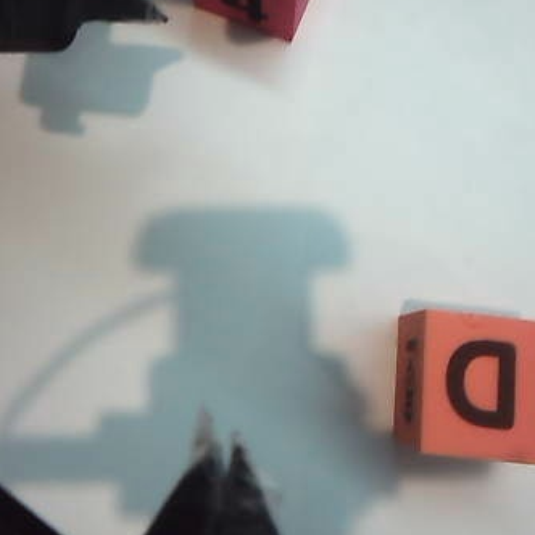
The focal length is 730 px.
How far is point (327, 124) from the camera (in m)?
0.340
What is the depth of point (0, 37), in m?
0.189
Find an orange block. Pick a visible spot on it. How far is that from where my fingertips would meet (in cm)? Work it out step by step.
Where the fingertips would meet: at (222, 463), depth ≈ 9.6 cm
Orange block: at (477, 374), depth ≈ 26.7 cm
Ahead = object depth − fingertip depth = 26.7 − 9.6 = 17.1 cm
Right of the fingertips ≈ 7.7 cm
Down from the fingertips ≈ 3.4 cm
Total distance = √(ahead² + right² + down²) = √(17.1² + 7.7² + 3.4²) = 19.1 cm
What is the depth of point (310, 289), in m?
0.321
